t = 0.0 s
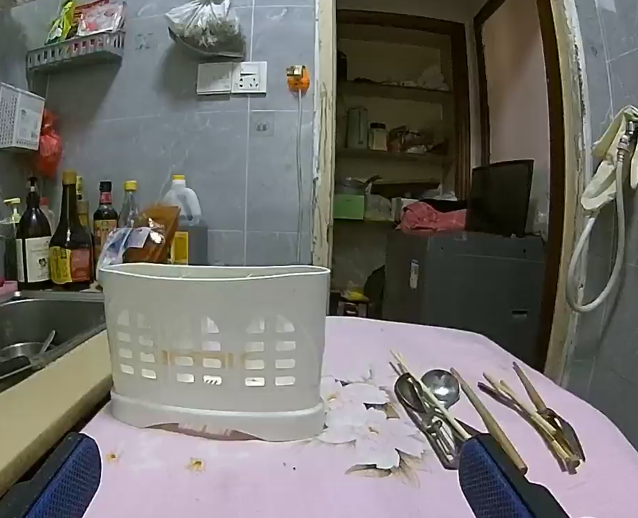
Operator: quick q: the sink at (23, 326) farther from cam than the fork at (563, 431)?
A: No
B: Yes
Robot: B
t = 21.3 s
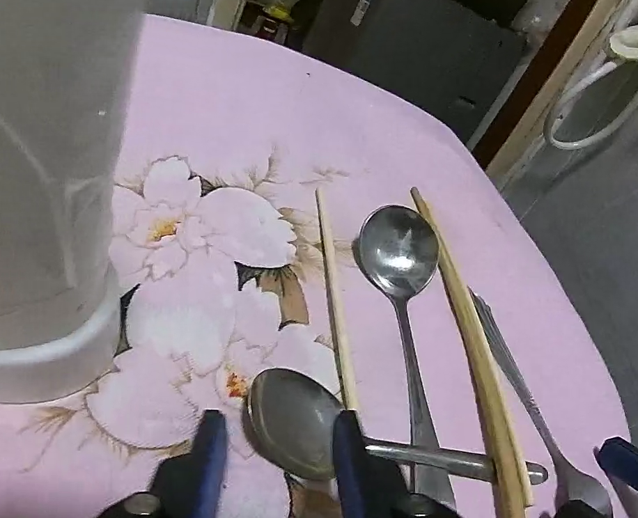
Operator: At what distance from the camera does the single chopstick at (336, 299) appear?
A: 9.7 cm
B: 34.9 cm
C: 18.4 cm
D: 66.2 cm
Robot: C
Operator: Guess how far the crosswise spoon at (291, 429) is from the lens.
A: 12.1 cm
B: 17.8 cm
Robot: A
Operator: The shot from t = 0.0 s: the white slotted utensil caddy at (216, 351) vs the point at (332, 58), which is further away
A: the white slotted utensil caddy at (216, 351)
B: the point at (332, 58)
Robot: B
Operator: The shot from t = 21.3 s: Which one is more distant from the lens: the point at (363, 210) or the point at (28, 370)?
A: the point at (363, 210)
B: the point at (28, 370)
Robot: A
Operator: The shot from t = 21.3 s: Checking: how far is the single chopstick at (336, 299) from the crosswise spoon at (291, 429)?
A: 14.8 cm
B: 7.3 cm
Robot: B
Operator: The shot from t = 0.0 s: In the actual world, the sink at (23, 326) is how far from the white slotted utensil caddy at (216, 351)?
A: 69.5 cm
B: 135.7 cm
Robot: A
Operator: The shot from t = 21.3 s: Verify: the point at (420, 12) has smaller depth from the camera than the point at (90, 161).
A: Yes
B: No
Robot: B
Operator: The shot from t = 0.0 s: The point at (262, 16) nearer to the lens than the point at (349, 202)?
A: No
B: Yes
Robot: B
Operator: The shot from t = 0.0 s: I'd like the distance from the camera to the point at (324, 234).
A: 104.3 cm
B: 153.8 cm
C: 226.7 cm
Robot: A
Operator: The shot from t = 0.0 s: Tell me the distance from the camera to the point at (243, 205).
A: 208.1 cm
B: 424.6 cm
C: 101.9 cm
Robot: C
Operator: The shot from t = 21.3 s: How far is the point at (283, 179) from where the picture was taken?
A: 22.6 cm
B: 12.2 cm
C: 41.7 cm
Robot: A
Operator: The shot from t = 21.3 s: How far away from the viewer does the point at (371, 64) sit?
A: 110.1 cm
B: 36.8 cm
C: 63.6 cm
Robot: A
